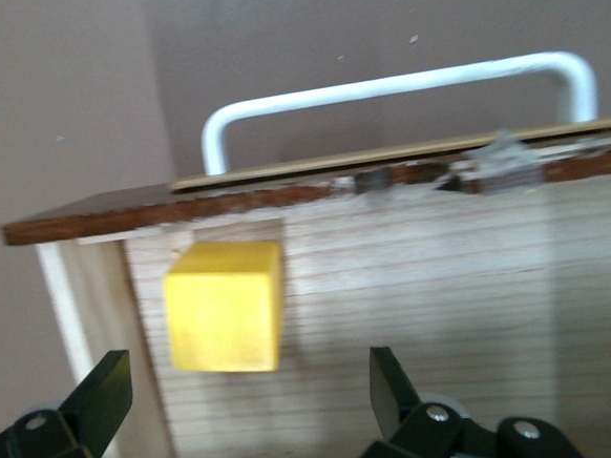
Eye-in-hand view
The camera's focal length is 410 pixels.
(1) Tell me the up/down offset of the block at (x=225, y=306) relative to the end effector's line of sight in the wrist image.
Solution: Estimate: 0.015 m up.
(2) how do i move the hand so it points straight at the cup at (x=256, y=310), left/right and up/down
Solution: I'd need a view that shows the cup, and this one doesn't.
